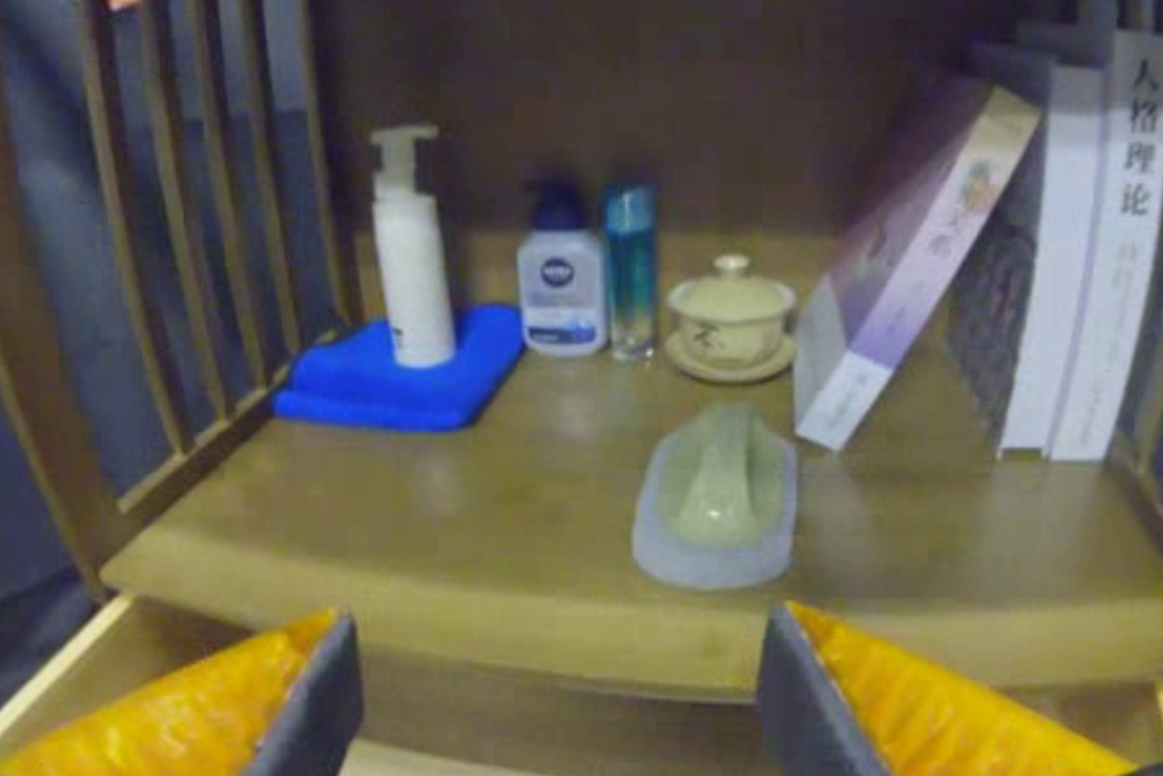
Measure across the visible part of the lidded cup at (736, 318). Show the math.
Real span ≈ 8.3 cm
Opposite edges: (666, 314), (793, 322)
Span in the image = √((793 - 666)² + (322 - 314)²) = 127 px
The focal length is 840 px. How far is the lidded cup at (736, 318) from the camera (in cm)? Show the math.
Depth = focal length · real span / span in the image = 840 · 8.3 / 127 = 54.9 cm
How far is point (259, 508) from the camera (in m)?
0.424
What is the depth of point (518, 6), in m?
0.548
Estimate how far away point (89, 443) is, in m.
0.359
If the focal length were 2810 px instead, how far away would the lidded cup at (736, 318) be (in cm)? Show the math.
Depth = focal length · real span / span in the image = 2810 · 8.3 / 127 = 183.6 cm
